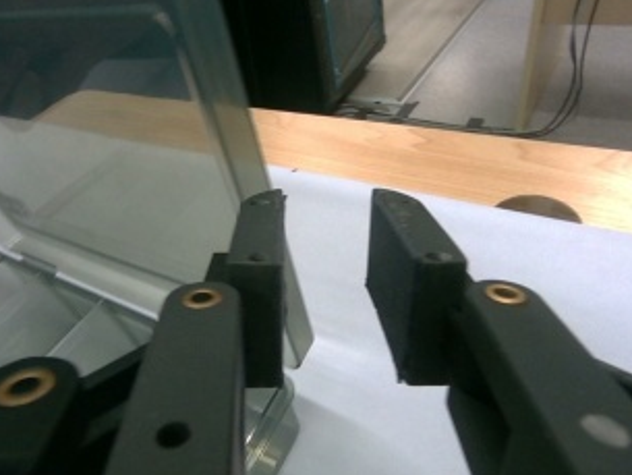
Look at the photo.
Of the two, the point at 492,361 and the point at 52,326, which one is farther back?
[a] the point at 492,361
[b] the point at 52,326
[b]
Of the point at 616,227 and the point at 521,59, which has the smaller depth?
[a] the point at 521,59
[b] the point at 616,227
[b]
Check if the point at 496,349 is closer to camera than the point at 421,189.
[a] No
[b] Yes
[b]
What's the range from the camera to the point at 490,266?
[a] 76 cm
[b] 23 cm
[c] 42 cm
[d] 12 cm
[b]
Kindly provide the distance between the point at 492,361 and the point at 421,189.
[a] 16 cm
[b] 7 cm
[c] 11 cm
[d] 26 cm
[d]
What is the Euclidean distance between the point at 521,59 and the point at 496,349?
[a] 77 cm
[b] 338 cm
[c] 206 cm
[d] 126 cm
[c]
